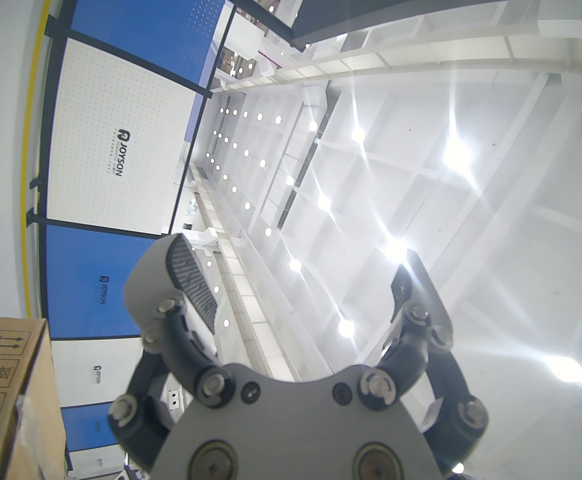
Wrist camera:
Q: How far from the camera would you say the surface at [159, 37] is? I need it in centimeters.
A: Roughly 151.1 cm.
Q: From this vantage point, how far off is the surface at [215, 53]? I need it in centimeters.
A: It's 173.9 cm away.
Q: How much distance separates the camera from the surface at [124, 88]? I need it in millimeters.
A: 1576 mm or so.
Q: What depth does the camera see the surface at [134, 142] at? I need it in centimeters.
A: That's 177.4 cm.
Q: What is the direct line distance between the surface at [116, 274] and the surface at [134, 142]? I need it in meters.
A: Around 1.362 m, point to point.
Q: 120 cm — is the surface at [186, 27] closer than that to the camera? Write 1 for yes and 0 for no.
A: 0
